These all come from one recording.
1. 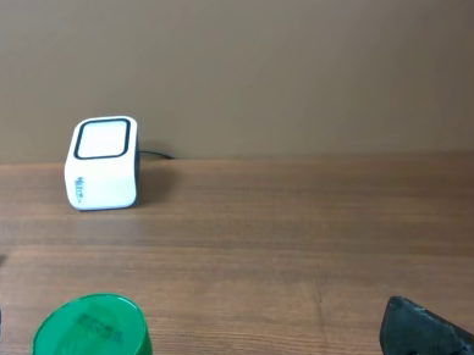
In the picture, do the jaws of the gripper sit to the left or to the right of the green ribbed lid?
right
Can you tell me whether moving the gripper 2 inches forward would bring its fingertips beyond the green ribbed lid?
no
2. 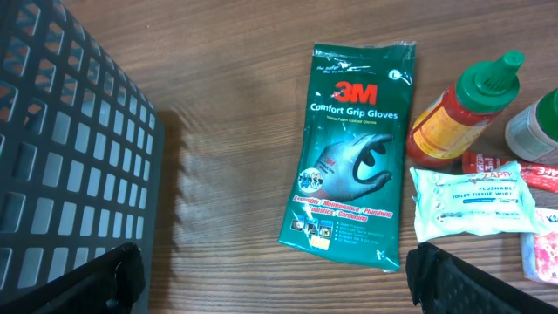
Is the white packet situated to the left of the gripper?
no
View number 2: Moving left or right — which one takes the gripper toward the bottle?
right
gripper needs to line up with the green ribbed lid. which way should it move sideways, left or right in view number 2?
right
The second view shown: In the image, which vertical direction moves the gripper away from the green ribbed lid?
down
